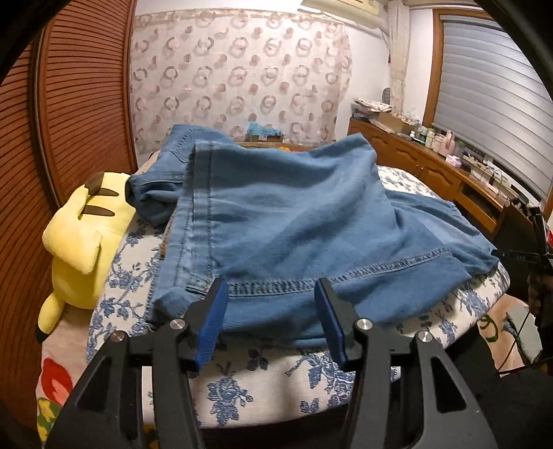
Q: Which is further into the scene, the blue-flowered white cushion at (242, 387) or point (266, 67)? Answer in JSON.
A: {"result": "point (266, 67)"}
Q: Which is further into the scene, point (221, 391) or point (252, 261)? Answer in JSON.
A: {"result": "point (252, 261)"}
Q: Which is further into the scene, point (337, 386) or point (137, 274)? Answer in JSON.
A: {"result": "point (137, 274)"}
Q: Which is further into the scene, point (447, 292) or point (213, 122)? Answer in JSON.
A: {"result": "point (213, 122)"}
Q: What's the straight distance from the blue-flowered white cushion at (242, 387) over to point (266, 67) in cm? Answer in JSON.
A: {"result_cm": 229.7}
